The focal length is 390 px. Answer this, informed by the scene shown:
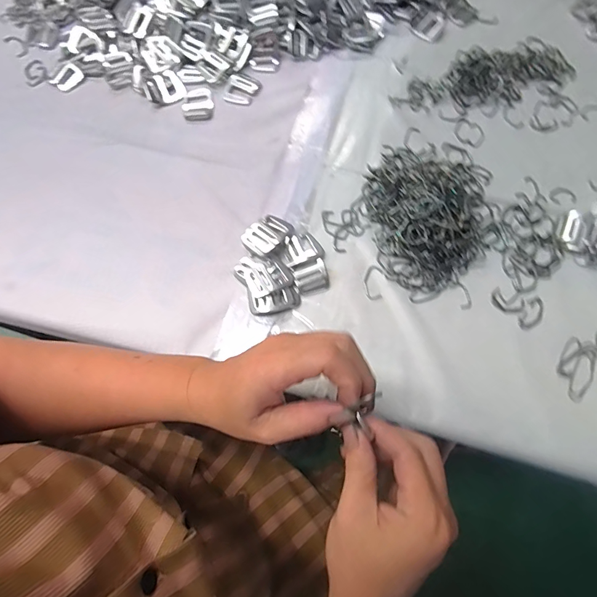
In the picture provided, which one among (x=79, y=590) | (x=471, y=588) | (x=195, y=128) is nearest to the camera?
(x=79, y=590)

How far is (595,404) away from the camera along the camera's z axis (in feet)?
1.220

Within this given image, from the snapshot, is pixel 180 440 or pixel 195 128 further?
pixel 195 128

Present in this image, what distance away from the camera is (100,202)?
1.505ft

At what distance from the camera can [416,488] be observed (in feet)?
0.725

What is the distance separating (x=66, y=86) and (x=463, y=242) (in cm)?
53.0

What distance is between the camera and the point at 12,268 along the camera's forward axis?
0.435 metres

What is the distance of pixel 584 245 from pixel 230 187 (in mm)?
385

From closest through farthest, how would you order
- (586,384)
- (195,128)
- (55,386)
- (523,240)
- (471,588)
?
(55,386)
(586,384)
(523,240)
(195,128)
(471,588)

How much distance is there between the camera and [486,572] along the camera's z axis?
111.4cm

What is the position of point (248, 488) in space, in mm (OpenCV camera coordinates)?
(-56, 215, 445)

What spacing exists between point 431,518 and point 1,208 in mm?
540

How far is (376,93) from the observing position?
1.622 ft

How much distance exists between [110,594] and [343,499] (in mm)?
132

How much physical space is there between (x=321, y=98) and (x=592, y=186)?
32.8 centimetres

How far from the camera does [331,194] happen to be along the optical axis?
0.451m

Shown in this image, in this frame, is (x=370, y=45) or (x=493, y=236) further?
(x=370, y=45)

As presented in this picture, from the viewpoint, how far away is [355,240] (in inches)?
17.03

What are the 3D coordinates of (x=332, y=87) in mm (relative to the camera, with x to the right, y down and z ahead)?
(43, -266, 497)

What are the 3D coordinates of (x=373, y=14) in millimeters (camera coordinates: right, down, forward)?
(99, -373, 518)

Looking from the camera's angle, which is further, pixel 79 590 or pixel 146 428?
pixel 146 428

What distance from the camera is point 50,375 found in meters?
0.288

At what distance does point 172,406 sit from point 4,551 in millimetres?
113
